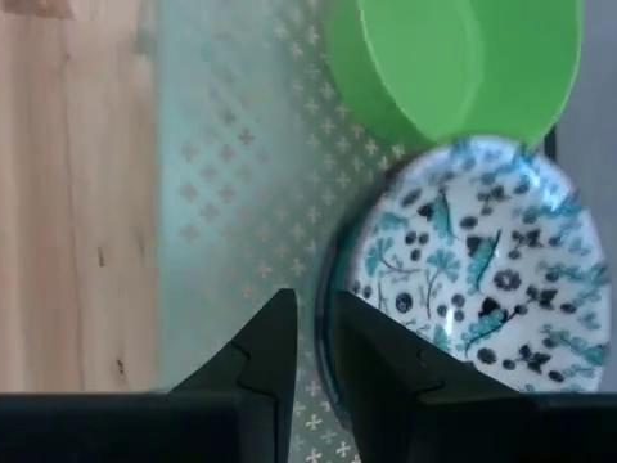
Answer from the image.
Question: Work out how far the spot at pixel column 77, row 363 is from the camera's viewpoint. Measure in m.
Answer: 0.261 m.

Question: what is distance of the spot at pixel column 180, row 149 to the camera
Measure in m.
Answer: 0.158 m.

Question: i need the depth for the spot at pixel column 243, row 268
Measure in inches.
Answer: 6.7 in.

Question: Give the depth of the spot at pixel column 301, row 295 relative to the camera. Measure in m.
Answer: 0.181 m.

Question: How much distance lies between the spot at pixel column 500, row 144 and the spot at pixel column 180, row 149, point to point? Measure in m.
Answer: 0.114 m.

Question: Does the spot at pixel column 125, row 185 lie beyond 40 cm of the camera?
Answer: No.

